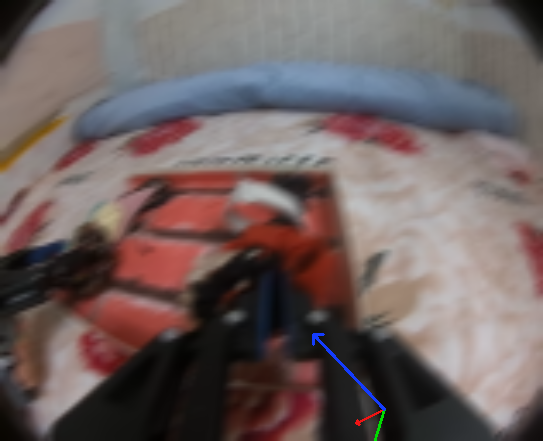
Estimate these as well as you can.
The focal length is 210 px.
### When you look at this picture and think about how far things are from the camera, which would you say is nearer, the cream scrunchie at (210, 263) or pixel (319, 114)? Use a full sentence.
Measured from the camera, the closer of the cream scrunchie at (210, 263) and pixel (319, 114) is the cream scrunchie at (210, 263).

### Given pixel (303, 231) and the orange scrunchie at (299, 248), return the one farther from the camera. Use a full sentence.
Comparing how far pixel (303, 231) and the orange scrunchie at (299, 248) are from the camera, the farther is pixel (303, 231).

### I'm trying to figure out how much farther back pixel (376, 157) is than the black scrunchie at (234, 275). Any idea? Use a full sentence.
Relative to the black scrunchie at (234, 275), pixel (376, 157) is further back by 19.4 cm.

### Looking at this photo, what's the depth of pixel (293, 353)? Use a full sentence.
The camera sees pixel (293, 353) at a depth of 6.2 cm.

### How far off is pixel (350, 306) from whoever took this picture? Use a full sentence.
Pixel (350, 306) sits 13.5 cm from the camera.

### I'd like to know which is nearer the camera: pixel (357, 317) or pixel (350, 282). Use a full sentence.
Depth-wise, of pixel (357, 317) and pixel (350, 282), the nearer is pixel (357, 317).

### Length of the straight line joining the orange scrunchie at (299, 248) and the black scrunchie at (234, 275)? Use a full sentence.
The vector from the orange scrunchie at (299, 248) to the black scrunchie at (234, 275) has a length of 4.5 cm.

